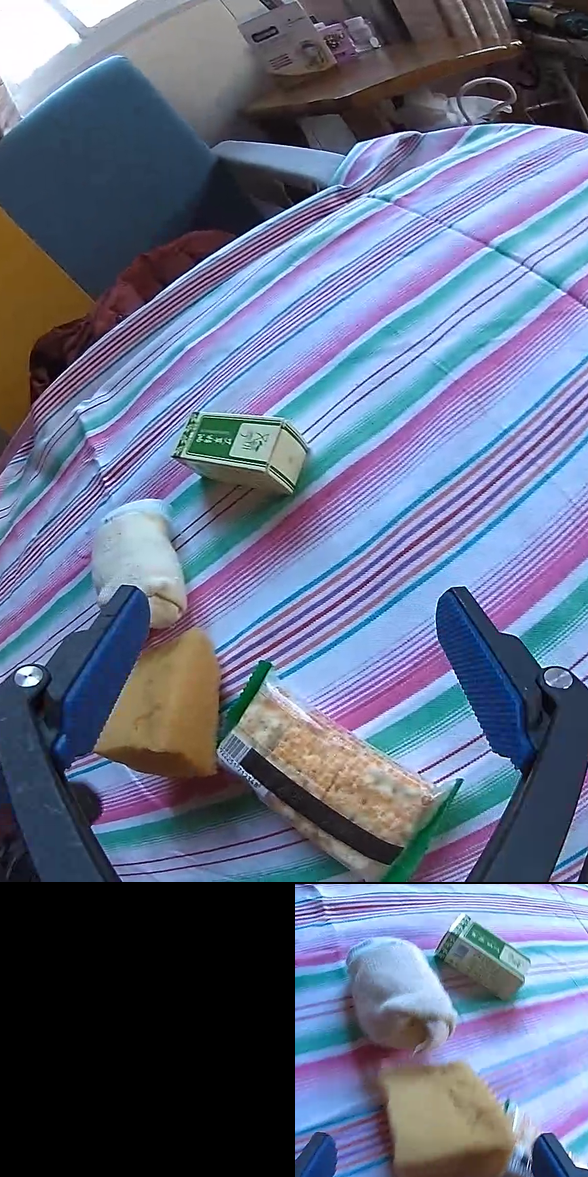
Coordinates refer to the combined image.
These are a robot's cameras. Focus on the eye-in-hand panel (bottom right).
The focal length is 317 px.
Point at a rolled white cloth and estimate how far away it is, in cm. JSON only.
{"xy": [397, 1000], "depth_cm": 17.1}
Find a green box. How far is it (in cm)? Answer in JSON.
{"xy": [484, 959], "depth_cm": 23.2}
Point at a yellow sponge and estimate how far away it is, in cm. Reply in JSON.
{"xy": [446, 1128], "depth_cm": 14.6}
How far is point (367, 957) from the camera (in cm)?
18.2
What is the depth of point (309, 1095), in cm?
17.2
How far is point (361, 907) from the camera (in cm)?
24.3
